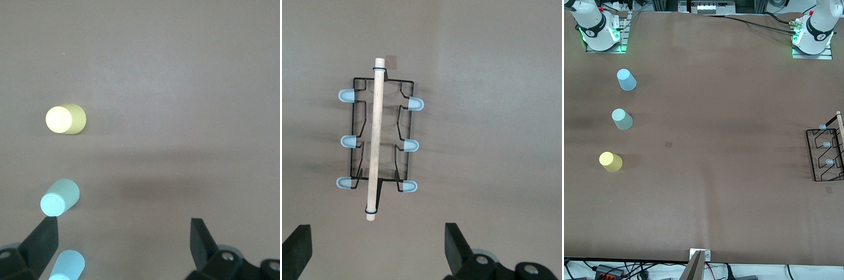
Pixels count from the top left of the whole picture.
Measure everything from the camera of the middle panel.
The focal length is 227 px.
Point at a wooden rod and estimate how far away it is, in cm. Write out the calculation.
Position in the image: (375, 136)
Endpoints: (371, 220), (380, 57)
Apparent size = sqrt((380 - 371)^2 + (220 - 57)^2) = 163 px
True size ≈ 25.3 cm
Depth = focal length * true size / apparent size = 227 * 25.3 / 163 = 35.2 cm
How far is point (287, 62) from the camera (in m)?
0.488
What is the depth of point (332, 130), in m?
0.514
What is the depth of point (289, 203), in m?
0.545
